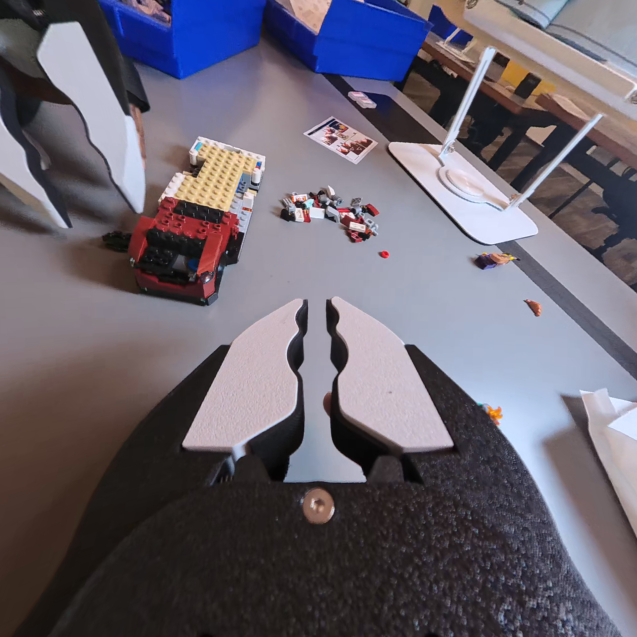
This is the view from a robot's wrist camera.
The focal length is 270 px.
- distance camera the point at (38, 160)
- Depth: 16.1 centimetres.
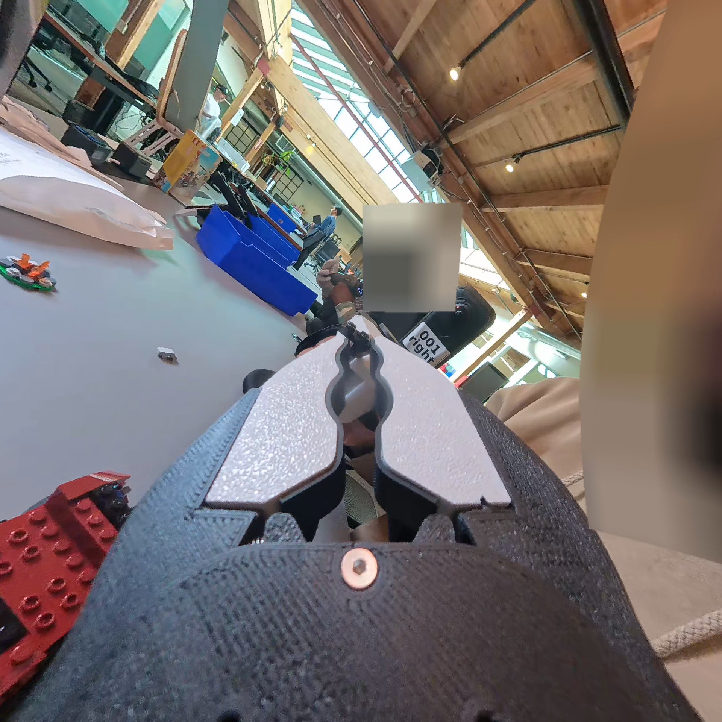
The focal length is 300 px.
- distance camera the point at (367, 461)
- Depth: 40.7 centimetres.
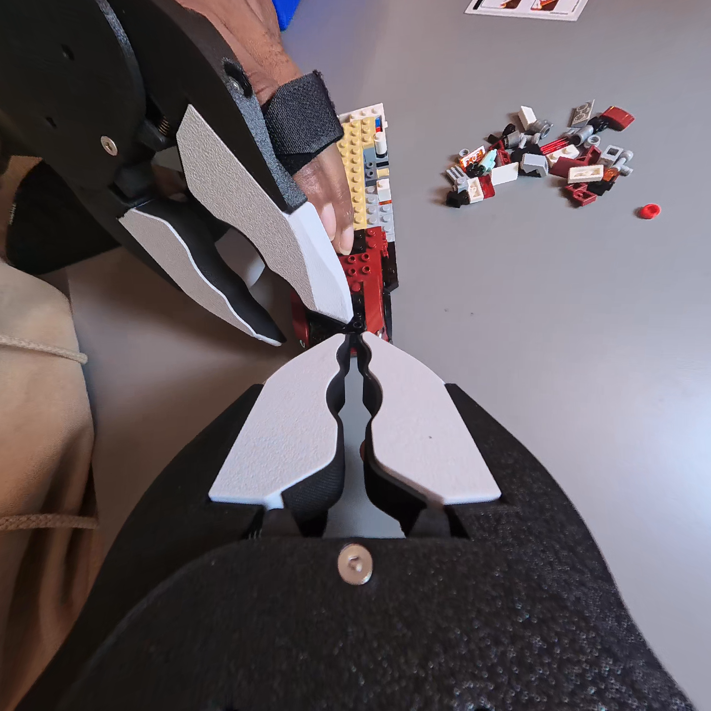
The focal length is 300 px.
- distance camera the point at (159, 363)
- Depth: 21.6 centimetres.
